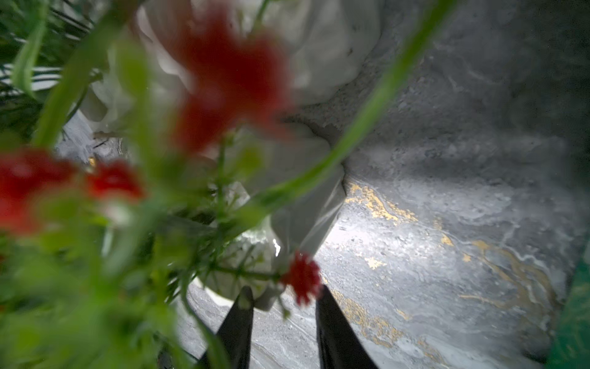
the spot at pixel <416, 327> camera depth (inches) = 5.7
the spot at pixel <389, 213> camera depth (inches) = 5.3
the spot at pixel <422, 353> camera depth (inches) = 5.8
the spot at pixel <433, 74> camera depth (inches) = 4.1
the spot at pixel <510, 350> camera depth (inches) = 4.7
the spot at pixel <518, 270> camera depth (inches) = 4.2
